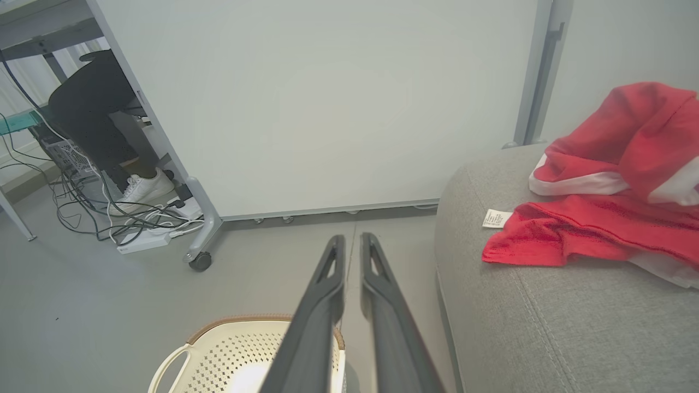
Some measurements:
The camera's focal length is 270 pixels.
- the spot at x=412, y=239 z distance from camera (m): 0.845
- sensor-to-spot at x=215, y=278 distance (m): 0.842
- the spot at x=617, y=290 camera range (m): 0.220
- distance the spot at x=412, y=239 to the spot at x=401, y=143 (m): 0.296
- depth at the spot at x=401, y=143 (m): 0.749
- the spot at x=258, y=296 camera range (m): 0.757
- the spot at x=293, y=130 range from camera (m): 0.744
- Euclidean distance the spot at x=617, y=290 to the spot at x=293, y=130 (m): 0.719
